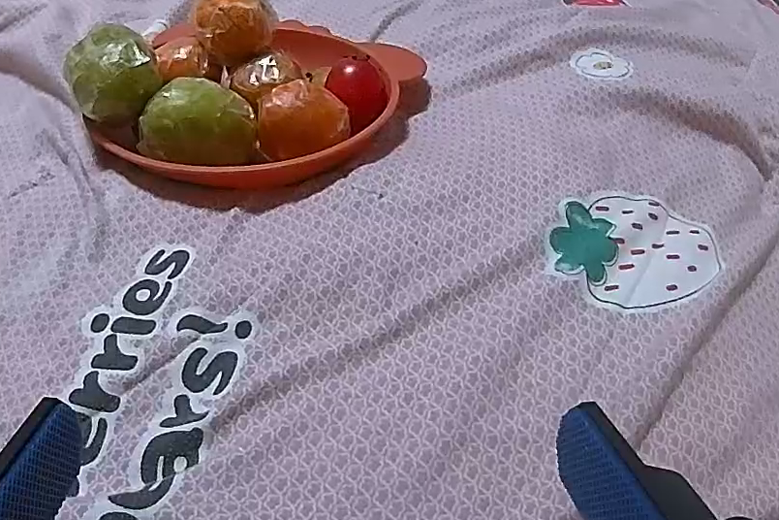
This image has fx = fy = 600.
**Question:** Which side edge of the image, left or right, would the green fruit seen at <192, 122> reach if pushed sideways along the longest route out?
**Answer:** right

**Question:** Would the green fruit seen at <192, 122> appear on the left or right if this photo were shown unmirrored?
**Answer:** left

